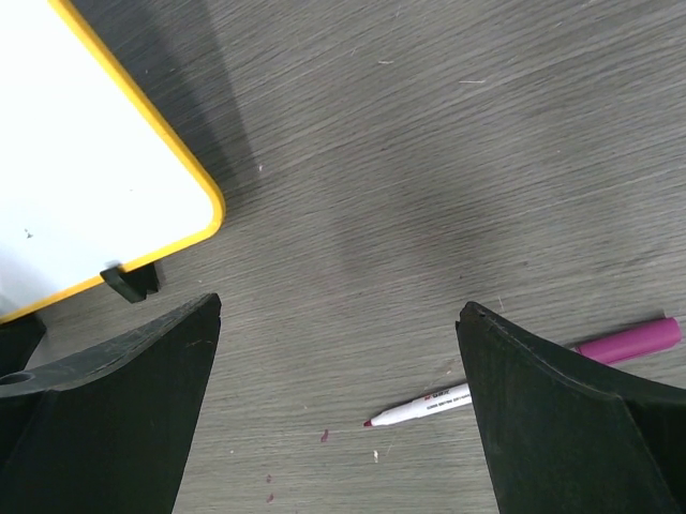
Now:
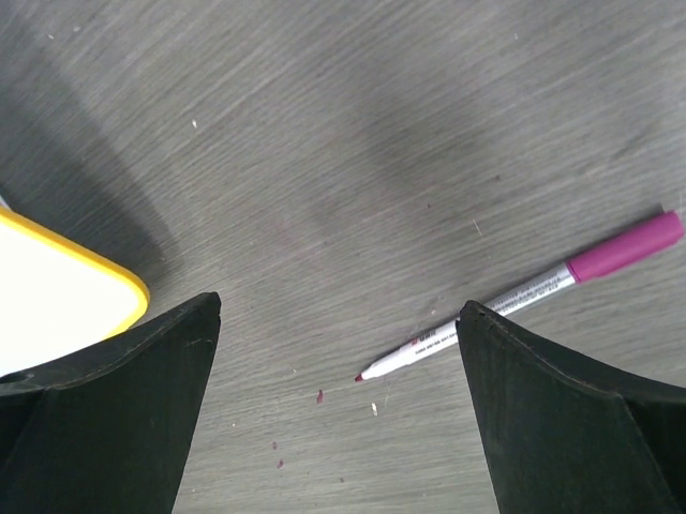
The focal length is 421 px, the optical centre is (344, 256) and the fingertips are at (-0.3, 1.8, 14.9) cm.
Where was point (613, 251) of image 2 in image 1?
[619, 343]
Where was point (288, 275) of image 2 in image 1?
[319, 317]
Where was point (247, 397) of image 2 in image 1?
[251, 426]
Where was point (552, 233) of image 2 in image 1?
[566, 319]
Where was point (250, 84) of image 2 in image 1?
[320, 144]
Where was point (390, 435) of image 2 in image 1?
[387, 484]
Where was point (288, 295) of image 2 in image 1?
[315, 334]
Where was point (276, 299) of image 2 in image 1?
[301, 336]
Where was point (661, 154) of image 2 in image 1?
[667, 269]
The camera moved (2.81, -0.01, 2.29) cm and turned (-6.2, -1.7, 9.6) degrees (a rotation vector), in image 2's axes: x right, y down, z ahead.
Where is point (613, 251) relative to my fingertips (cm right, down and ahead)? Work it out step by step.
Same point in image 1: (619, 343)
Lens distortion: small
Corrected for the turn = (619, 343) rotated by (6.2, 1.7, -9.6) degrees = (641, 250)
Parallax in x = 641 - 613 = 28 px
Pixels from centre = 641 - 344 = 297 px
Depth = (focal length × move right - pixels from centre × move ahead) / parallax = (421 × 2.81 - 297 × 2.29) / 28 = (1183.01 - 680.13) / 28 = 502.88 / 28 = 18.0 cm
Right of the camera ≈ 11.7 cm
Down from the camera ≈ -0.2 cm
Offset = (right, down, depth) - fingertips = (11.7, -0.2, 18.0) - (-0.3, 1.8, 14.9) = (12.0, -2.0, 3.1) cm
Is that point where the fingertips would close? no
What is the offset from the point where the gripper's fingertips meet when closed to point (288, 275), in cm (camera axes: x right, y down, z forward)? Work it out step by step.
Same point in image 1: (319, 317)
Lens distortion: small
Corrected for the turn = (319, 317) rotated by (6.2, 1.7, -9.6) degrees = (338, 273)
Parallax in x = 338 - 288 = 50 px
Pixels from centre = 338 - 344 = -6 px
Depth = (focal length × move right - pixels from centre × move ahead) / parallax = (421 × 2.81 - (-6) × 2.29) / 50 = (1183.01 - (-13.74)) / 50 = 1196.75 / 50 = 23.9 cm
Right of the camera = (x - centre x) × depth / focal length = (288 - 344) × 23.9 / 421 = -3.2 cm
Down from the camera = (y - centre y) × depth / focal length = (275 - 256) × 23.9 / 421 = 1.1 cm
Offset = (right, down, depth) - fingertips = (-3.2, 1.1, 23.9) - (-0.3, 1.8, 14.9) = (-2.9, -0.7, 9.0) cm
Is that point where the fingertips would close? no
